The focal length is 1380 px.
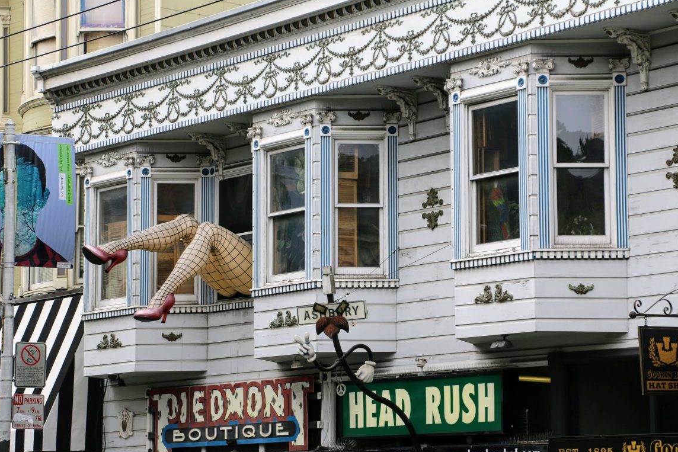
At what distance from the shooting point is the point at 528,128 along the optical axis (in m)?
16.9

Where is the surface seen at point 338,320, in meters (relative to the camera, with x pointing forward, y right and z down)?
(17.56, 0.00, 1.20)

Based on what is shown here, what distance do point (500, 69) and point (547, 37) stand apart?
2.67 ft

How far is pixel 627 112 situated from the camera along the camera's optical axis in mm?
16910

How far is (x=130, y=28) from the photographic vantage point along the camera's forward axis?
908 inches

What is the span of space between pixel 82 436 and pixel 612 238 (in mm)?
10776

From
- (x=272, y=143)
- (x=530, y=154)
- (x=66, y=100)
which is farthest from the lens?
(x=66, y=100)

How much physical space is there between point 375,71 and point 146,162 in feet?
17.4

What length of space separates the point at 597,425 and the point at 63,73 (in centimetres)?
1159

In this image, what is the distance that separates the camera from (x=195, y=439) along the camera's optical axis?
2212 cm

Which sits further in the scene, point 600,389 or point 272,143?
point 272,143

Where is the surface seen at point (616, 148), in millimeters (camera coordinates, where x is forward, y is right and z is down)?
(16861, 3373, -945)

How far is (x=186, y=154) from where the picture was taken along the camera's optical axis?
2284 cm

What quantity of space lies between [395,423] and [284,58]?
18.3 ft

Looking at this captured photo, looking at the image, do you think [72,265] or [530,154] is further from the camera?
[72,265]

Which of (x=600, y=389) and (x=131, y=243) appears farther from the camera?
(x=131, y=243)

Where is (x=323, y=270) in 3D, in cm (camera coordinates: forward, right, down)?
(1789, -20, 57)

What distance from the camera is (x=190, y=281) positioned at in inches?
889

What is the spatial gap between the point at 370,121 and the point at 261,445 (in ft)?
17.4

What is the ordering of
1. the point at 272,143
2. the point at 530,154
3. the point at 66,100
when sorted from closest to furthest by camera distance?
the point at 530,154
the point at 272,143
the point at 66,100

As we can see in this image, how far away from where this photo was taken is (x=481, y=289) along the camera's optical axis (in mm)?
17256

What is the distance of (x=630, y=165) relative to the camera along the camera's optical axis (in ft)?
55.1

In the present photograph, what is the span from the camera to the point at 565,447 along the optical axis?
16551 millimetres
